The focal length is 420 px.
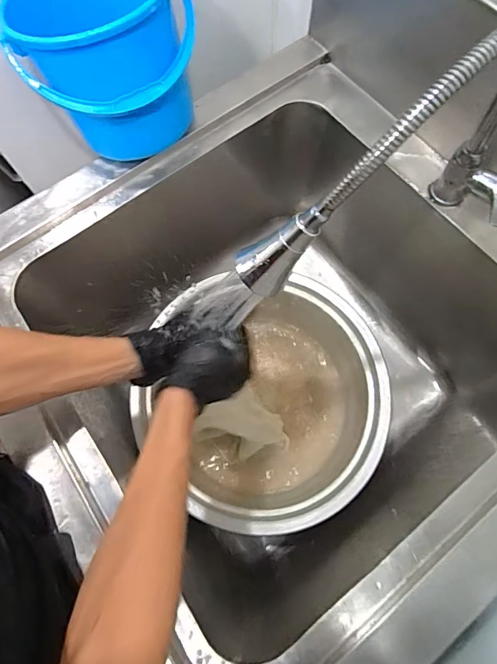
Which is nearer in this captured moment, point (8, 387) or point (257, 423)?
point (8, 387)

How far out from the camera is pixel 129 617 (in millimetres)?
308

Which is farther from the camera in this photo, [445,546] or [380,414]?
[380,414]

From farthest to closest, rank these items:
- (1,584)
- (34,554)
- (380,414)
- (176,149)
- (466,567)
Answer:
(380,414)
(176,149)
(466,567)
(34,554)
(1,584)

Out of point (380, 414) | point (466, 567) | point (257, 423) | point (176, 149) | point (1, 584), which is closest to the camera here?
point (1, 584)

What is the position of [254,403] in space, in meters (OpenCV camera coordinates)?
(0.011, 0.119, 0.740)

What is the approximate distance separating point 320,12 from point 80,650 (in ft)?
2.422

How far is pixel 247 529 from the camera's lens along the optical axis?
604 millimetres

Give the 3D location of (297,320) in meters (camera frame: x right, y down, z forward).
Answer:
(0.095, -0.024, 0.831)

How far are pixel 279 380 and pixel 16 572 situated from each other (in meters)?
0.545

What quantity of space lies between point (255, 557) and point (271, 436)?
19.3cm

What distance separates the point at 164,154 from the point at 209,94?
12.1 centimetres

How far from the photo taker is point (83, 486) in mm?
451

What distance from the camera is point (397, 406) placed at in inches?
31.04

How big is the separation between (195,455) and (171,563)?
0.442 meters

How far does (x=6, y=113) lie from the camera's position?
22.06 inches

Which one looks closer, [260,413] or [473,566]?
[473,566]

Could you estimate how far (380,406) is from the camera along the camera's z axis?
64.7 centimetres

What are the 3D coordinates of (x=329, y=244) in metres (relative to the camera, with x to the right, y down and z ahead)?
(0.161, -0.176, 0.829)

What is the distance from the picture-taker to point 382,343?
2.658 feet

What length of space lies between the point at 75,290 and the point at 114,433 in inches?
8.59

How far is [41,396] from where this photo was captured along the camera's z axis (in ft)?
1.285

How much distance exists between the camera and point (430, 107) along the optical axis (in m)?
0.272
